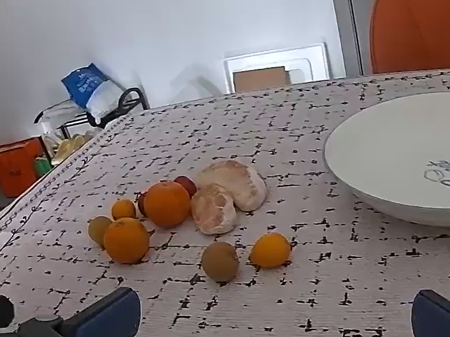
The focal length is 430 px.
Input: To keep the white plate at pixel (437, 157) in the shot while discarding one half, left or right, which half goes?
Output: Left.
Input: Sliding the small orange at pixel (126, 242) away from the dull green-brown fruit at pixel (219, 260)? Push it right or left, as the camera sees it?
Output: Left.
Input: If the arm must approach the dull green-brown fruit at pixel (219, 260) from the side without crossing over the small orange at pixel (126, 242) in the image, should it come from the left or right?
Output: Right.
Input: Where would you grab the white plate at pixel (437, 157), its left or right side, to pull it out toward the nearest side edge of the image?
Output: Right.
